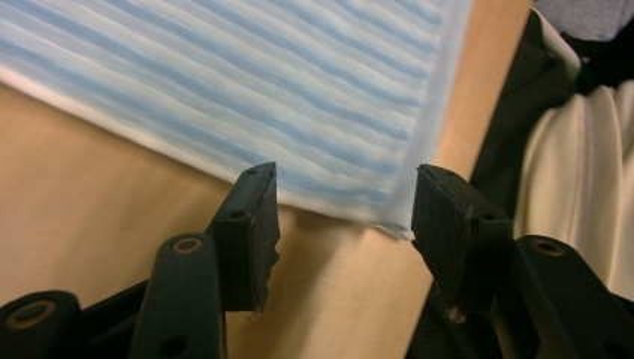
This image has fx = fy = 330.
In this picture, how far from the camera is the cloth at [262, 97]? Tell me briefly.
From the lens, the cloth at [262, 97] is about 144 millimetres away.

Which sits in front relative to the camera, point [30, 211] or point [213, 42]? Tell me briefly.
Looking at point [30, 211] and point [213, 42], what sits nearer the lens is point [30, 211].

camera to point [432, 269] distance pls
Tell me briefly.
Point [432, 269] is at a depth of 90 millimetres.

Can you estimate how far point [88, 78] is from point [213, 42]? Tell me briefly.
distance from point [213, 42] to point [88, 78] is roughly 52 millimetres

Tell me the distance from the viewpoint to point [320, 144]. Tell me briefly.
The camera is separated from point [320, 144] by 148 millimetres.

Work out how far point [186, 145] is from the camera's viewpoint. Tell me briefly.
The distance between the lens and point [186, 145] is 132 millimetres.

What's the depth to point [88, 78]? Tell me briefly.
Along the camera's viewing axis, point [88, 78] is 129 millimetres out.

